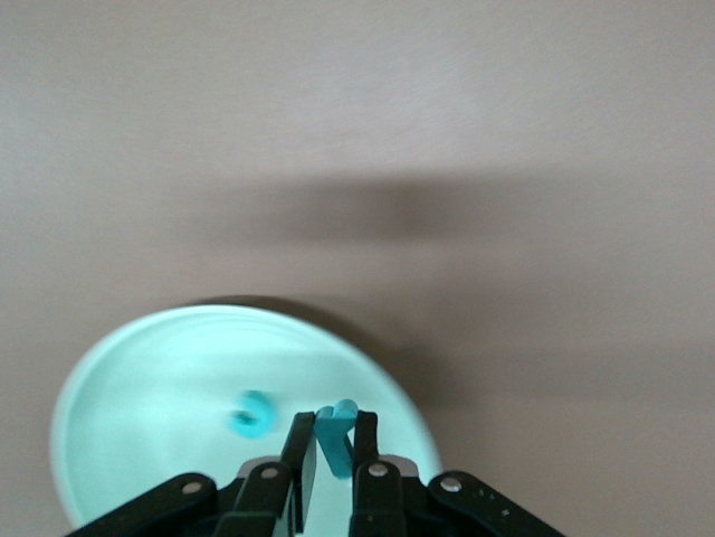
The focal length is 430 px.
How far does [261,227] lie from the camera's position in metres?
0.21

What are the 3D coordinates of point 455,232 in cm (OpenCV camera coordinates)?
(4.3, -1.9, 20.0)

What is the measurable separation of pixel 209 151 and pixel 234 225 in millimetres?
35

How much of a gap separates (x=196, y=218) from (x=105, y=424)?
122mm

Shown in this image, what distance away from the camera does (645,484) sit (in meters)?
0.23

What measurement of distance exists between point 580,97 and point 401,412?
156 millimetres

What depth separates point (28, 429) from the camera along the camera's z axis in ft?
0.82

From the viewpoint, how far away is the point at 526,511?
0.10m

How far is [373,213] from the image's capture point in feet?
0.66

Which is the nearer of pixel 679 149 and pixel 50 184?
pixel 679 149

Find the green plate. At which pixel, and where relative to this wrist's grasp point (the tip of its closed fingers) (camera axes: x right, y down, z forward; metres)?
(145,380), offset (-0.102, -0.006, 0.061)

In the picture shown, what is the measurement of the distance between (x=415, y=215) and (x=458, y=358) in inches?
2.94

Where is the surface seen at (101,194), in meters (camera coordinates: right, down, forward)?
(-0.127, -0.039, 0.209)

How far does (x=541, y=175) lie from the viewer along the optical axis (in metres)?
0.19

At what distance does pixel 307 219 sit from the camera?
203 mm

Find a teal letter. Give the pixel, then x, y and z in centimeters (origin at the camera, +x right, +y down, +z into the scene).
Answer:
(336, 433), at (-0.8, 5.4, 14.7)

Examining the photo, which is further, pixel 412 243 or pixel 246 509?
pixel 412 243

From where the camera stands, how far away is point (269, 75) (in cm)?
18.9

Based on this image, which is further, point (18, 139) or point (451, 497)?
point (18, 139)
